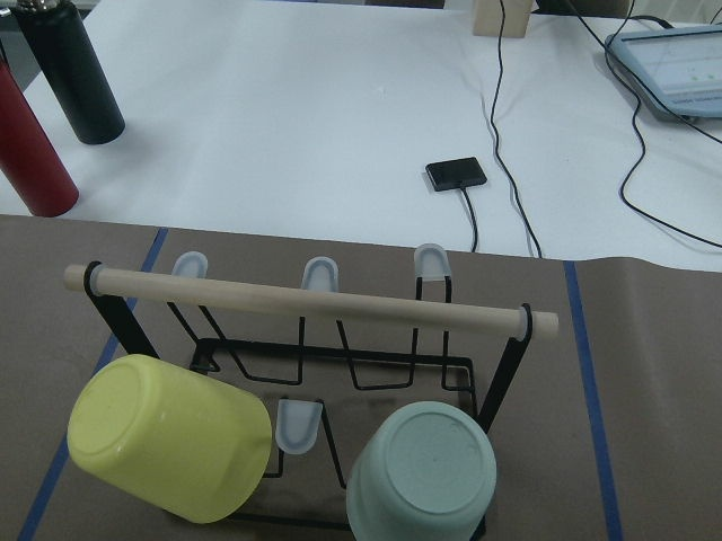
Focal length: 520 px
How far away from the viewer does the spot at (394, 156) sit?
A) 0.76 metres
B) 1.40 metres
A) 0.76 metres
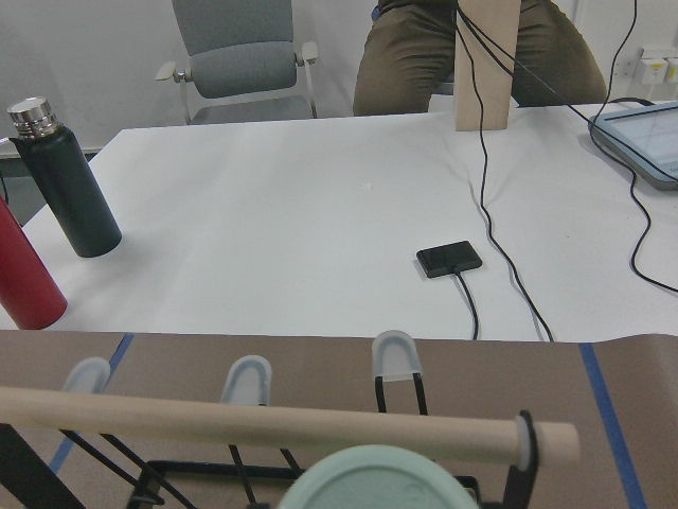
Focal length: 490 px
How far away from the viewer does the spot at (194, 32) sit?
A) 0.32 metres
B) 1.05 metres
C) 1.90 metres
D) 0.58 metres
C) 1.90 metres
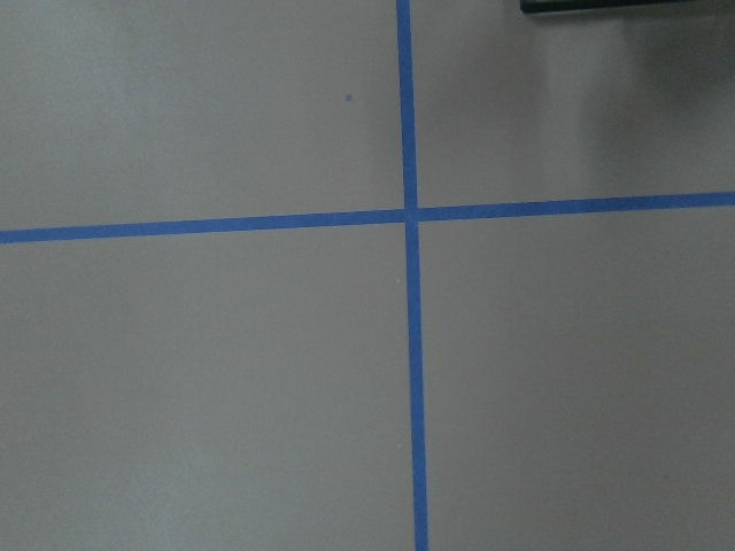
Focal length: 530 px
How far away from the viewer does the spot at (29, 85) sit?
A) 0.27 metres
B) 0.17 metres
C) 0.43 metres
D) 0.69 metres
C) 0.43 metres
